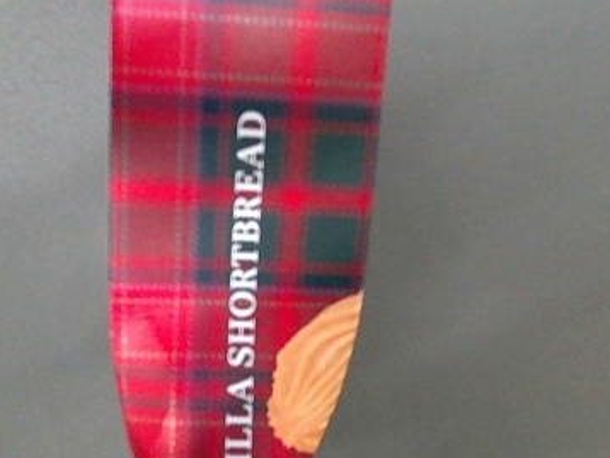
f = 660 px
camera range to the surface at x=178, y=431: 11.2cm
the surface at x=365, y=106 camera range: 10.9cm
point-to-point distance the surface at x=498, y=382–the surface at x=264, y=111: 34.2cm
